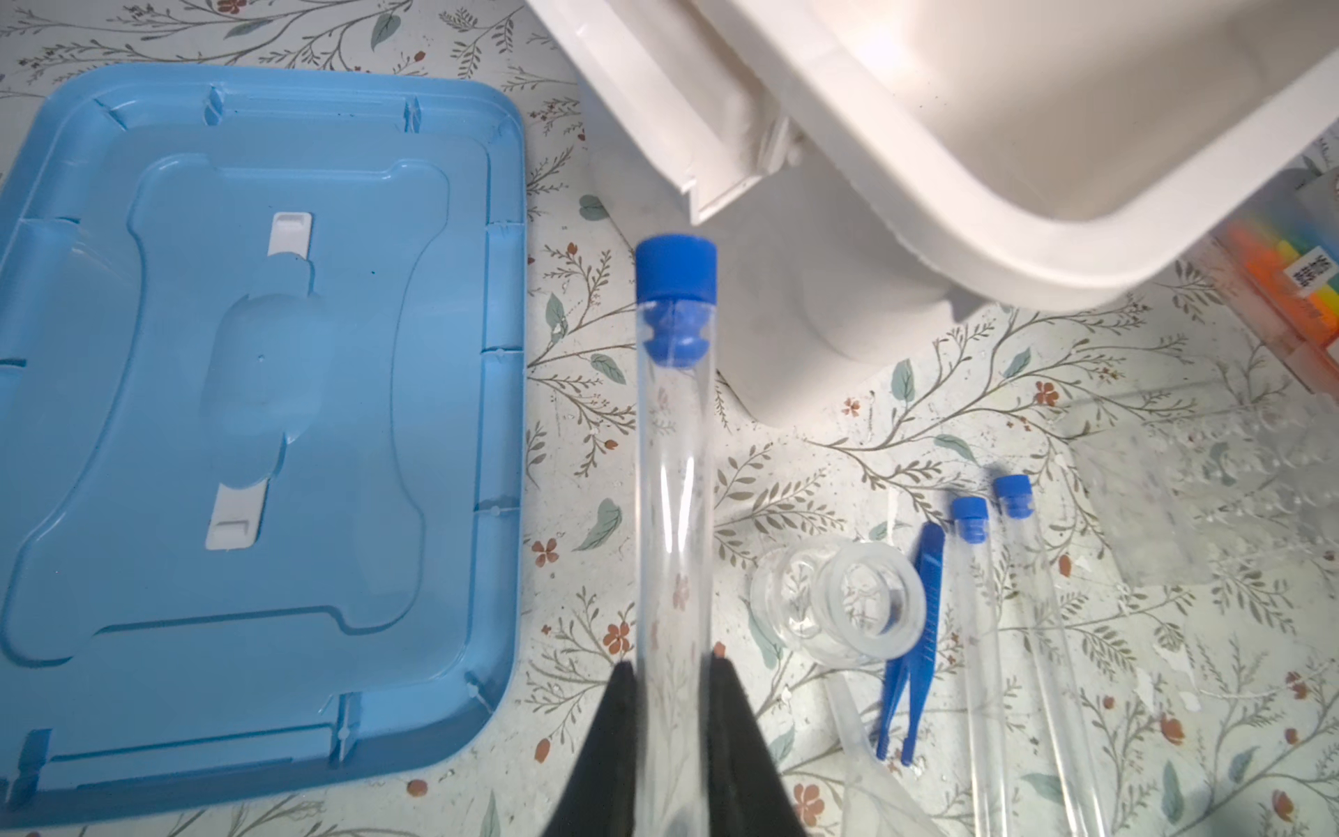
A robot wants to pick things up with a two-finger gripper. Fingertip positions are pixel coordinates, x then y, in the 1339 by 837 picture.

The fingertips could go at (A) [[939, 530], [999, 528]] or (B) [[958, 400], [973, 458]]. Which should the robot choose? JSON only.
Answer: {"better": "A", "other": "misses"}

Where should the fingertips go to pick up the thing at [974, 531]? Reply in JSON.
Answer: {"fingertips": [[952, 479], [985, 564]]}

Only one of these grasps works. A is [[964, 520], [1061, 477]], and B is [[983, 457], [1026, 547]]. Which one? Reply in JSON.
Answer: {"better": "B", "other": "blocked"}

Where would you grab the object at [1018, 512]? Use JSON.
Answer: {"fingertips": [[987, 451], [1034, 548]]}

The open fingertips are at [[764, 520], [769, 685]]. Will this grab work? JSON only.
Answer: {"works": false, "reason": "misses"}

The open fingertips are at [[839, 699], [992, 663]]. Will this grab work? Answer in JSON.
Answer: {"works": false, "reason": "slips"}

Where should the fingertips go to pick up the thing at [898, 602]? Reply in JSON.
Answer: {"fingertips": [[845, 522], [862, 684]]}

